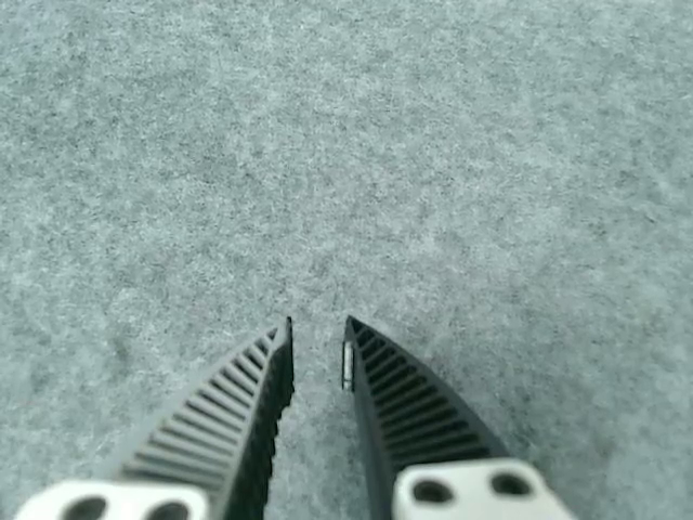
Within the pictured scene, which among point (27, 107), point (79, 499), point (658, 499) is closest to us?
point (79, 499)

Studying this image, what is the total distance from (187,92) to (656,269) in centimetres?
20.4

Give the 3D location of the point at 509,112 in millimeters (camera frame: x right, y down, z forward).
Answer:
(73, -66, 217)

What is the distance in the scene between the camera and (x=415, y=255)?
0.608 ft

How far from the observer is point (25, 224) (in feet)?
0.603

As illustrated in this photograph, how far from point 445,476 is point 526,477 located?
0.041 feet

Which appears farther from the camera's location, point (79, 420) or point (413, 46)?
point (413, 46)

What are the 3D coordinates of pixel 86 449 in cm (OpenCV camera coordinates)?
(-8.2, 6.0, 15.7)

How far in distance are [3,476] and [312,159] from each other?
15.1cm

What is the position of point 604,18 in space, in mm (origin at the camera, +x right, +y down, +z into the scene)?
(130, -121, 244)

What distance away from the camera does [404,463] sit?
0.282 ft

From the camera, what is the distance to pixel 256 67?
21.6 centimetres

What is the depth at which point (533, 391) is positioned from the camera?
0.170 metres

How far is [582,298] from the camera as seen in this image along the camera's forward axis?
0.607 feet

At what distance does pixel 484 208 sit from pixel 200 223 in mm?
112

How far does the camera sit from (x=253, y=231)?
0.613 feet

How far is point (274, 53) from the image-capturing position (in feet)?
0.720

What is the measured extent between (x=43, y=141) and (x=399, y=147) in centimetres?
14.5

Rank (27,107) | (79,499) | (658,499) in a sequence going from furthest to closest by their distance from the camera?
1. (27,107)
2. (658,499)
3. (79,499)

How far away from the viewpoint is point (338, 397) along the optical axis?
167 millimetres

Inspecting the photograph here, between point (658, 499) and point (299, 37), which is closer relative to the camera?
point (658, 499)

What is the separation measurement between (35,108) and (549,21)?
0.238 metres

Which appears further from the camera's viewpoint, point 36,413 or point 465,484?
point 36,413
